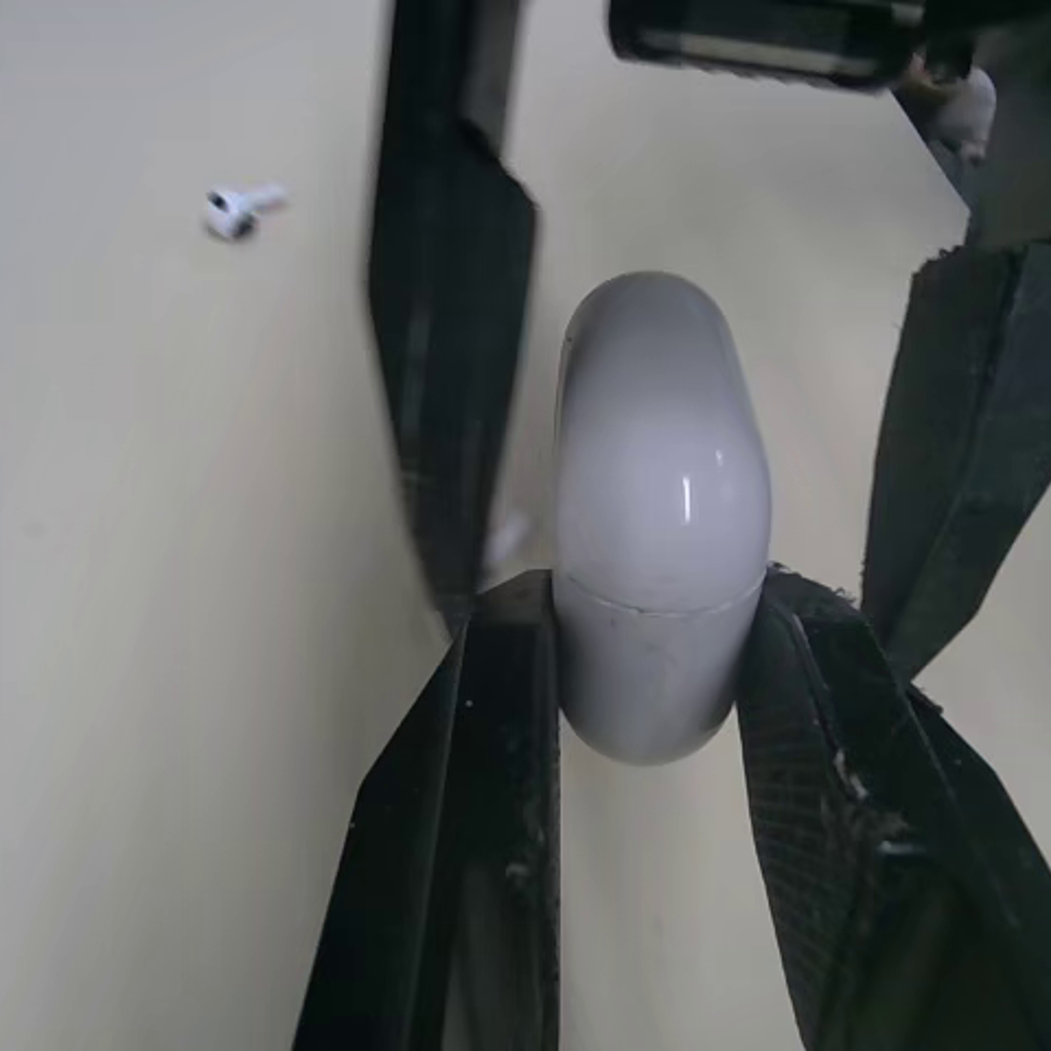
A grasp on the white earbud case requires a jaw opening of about 2.0 cm.
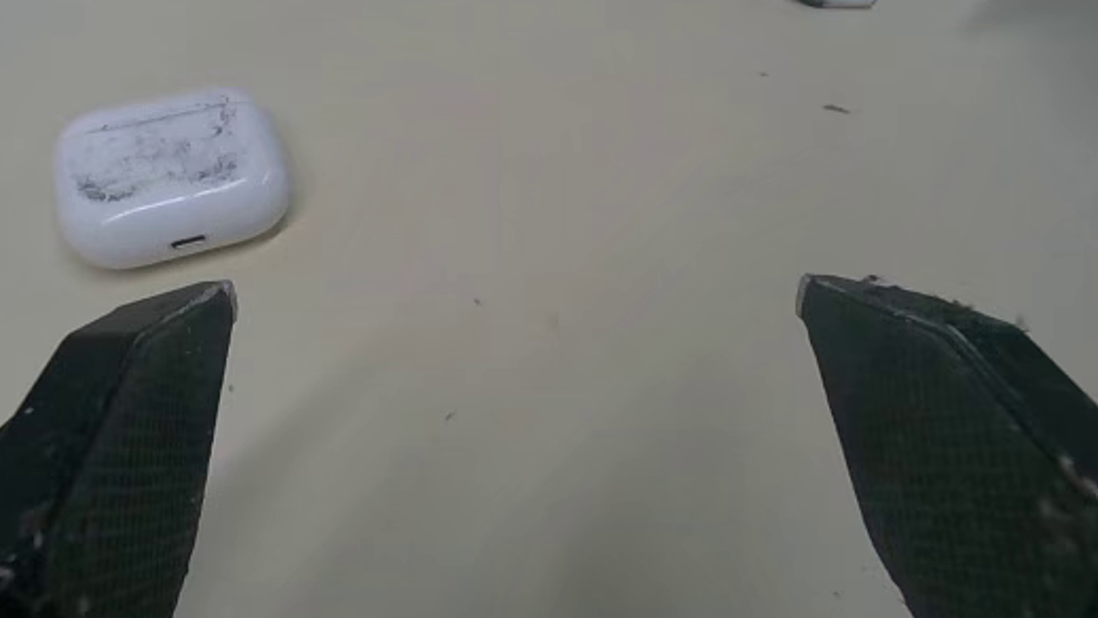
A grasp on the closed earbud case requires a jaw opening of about 5.3 cm.
